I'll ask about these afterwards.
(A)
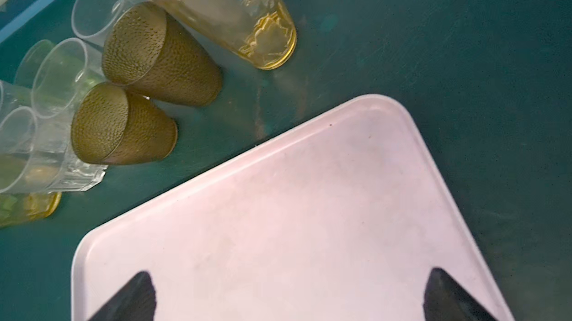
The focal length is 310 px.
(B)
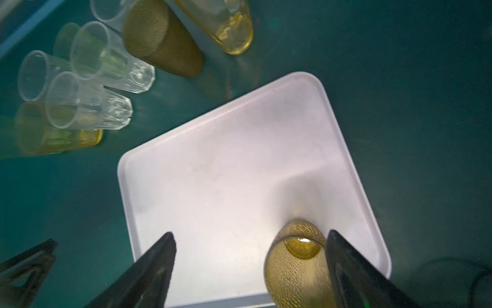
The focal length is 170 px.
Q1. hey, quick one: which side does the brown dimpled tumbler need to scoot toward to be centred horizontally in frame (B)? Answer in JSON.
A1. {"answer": "right"}

